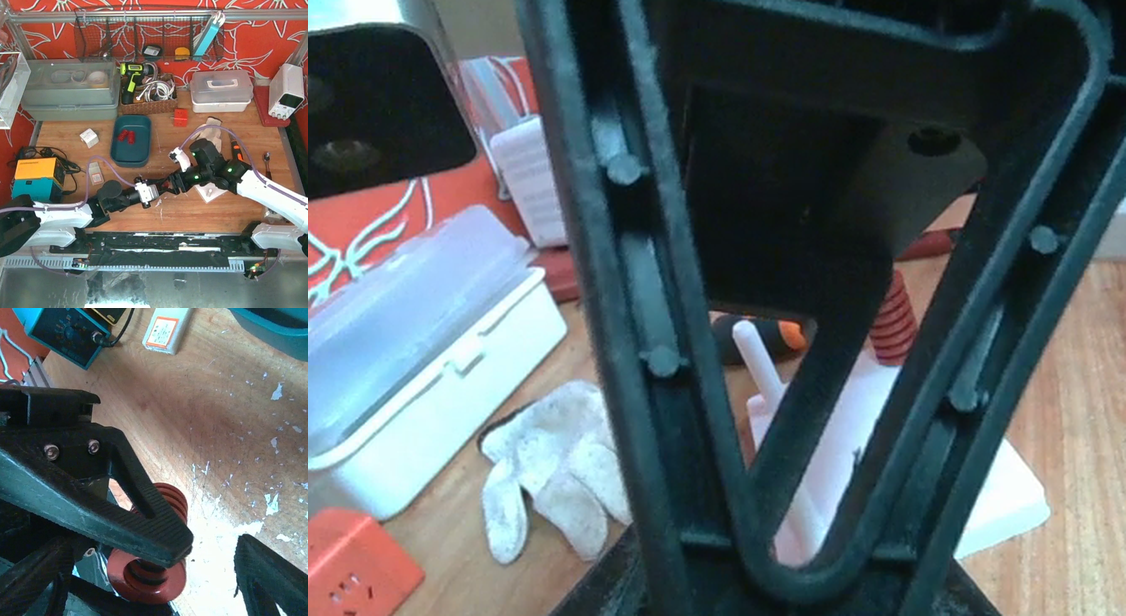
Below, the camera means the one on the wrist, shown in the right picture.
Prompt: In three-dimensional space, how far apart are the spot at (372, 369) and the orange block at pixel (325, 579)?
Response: About 0.168 m.

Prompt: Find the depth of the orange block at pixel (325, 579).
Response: About 0.379 m.

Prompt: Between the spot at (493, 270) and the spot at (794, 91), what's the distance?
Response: About 0.589 m.

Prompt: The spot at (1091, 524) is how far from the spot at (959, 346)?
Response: About 0.259 m.

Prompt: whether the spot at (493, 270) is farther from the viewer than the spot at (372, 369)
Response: Yes.

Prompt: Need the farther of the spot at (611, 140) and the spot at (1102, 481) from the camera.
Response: The spot at (1102, 481).

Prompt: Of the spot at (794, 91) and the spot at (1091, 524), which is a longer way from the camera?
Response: The spot at (1091, 524).

